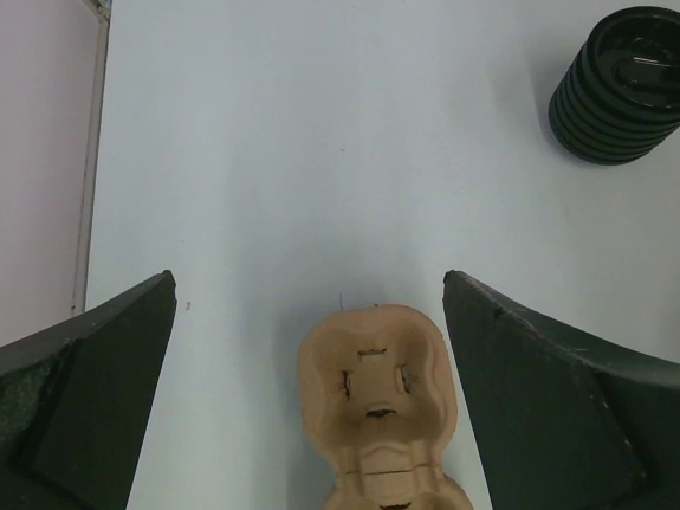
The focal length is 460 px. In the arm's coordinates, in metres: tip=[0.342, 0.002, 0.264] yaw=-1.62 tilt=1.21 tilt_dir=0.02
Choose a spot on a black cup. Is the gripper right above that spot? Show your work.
Black cup: pixel (620, 98)
Going straight down, the gripper lands at: (359, 340)
Offset right in the image ≈ 0.189 m
Offset up in the image ≈ 0.153 m
Image right, in the arm's axes = (cos(yaw), sin(yaw)) = (cos(-1.62), sin(-1.62)) = (-0.049, -0.999)
Image up, in the arm's axes = (-sin(yaw), cos(yaw)) = (0.999, -0.049)
Move = offset right * image right + offset up * image up = 0.189 * (-0.049, -0.999) + 0.153 * (0.999, -0.049) = (0.144, -0.196) m
Goal = tip + move = (0.342, 0.002) + (0.144, -0.196) = (0.486, -0.194) m
Distance to move = sqrt(0.144^2 + (-0.196)^2) = 0.243 m
Lined up (within 0.02 m)? 0.243 >= 0.02, so no
